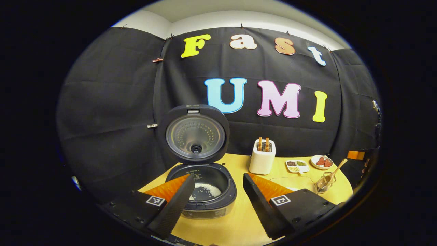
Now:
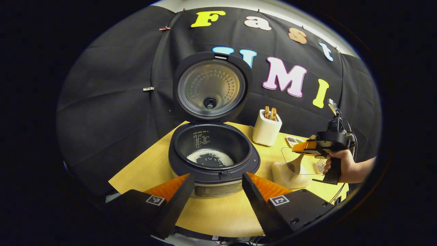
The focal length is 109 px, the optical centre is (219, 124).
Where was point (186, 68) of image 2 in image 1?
[169, 123]
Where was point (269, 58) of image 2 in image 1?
[259, 82]
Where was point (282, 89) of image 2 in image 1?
[277, 114]
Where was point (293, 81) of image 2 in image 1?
[288, 102]
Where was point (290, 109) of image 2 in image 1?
[289, 132]
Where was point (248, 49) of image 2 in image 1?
[237, 77]
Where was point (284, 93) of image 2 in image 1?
[280, 117]
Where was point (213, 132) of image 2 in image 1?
[203, 170]
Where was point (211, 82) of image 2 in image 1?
[192, 132]
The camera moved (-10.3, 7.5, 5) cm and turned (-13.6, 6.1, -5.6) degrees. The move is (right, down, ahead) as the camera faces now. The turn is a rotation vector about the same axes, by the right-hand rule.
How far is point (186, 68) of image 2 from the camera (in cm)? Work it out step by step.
Match in image 1: (169, 123)
Lens distortion: too large to triangulate
Depth ~ 24.0 cm
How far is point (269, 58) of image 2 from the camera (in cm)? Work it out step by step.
Match in image 1: (259, 82)
Lens distortion: too large to triangulate
Depth ~ 61.6 cm
